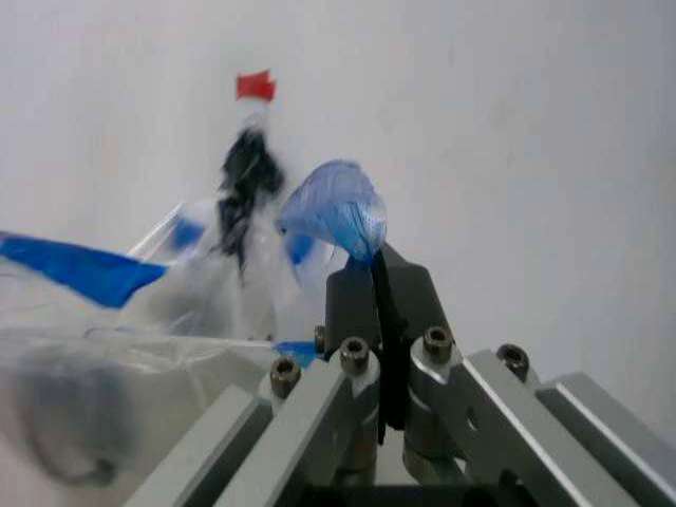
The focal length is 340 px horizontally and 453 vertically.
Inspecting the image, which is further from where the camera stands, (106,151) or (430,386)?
(106,151)

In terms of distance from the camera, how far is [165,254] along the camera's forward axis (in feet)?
1.531

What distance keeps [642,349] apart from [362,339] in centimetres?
40.3

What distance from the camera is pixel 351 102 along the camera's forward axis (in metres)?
0.436

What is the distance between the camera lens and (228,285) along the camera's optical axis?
43.4 centimetres

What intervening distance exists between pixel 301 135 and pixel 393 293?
37.0 cm

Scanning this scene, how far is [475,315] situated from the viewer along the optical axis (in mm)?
384

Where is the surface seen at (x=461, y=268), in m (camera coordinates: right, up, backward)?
(0.148, -0.011, -0.392)

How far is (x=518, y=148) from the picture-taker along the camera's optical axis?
38.5 centimetres

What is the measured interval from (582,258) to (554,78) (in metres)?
0.154

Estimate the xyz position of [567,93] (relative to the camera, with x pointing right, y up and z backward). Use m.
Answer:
(0.264, 0.137, -0.375)

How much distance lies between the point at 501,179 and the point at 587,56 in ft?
0.447

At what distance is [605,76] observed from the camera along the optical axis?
1.204 feet

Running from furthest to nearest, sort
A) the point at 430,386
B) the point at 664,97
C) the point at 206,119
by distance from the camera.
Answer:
the point at 206,119, the point at 664,97, the point at 430,386

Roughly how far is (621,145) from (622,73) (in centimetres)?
6.0

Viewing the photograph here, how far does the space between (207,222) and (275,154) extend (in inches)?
4.69

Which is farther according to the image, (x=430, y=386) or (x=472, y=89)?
(x=472, y=89)

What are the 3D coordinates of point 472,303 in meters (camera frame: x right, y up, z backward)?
(0.160, -0.040, -0.386)

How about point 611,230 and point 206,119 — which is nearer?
point 611,230

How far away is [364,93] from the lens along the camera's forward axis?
432 millimetres

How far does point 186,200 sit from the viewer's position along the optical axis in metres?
0.487

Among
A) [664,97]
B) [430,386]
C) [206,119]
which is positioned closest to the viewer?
[430,386]

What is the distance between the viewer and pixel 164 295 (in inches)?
17.26
